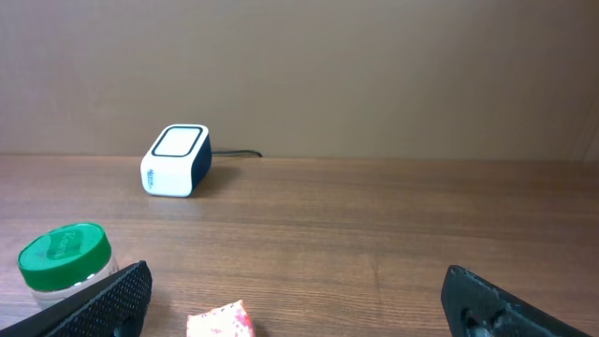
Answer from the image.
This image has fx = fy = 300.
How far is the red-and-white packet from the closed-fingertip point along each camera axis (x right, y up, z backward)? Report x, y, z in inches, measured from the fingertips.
(-2.3, -3.8, -6.3)
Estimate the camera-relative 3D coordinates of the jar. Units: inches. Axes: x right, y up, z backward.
(-7.6, -3.1, -9.9)
